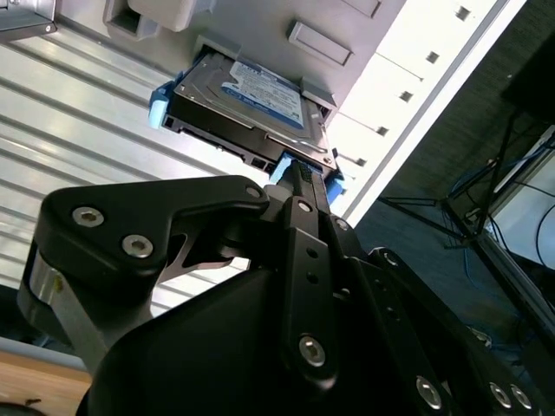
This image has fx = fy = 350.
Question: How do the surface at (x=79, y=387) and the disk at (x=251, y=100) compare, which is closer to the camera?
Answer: the disk at (x=251, y=100)

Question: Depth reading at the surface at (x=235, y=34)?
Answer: 11.6 inches

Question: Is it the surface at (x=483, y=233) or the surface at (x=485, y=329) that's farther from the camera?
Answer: the surface at (x=485, y=329)

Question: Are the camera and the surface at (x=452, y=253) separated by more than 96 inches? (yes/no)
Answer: no

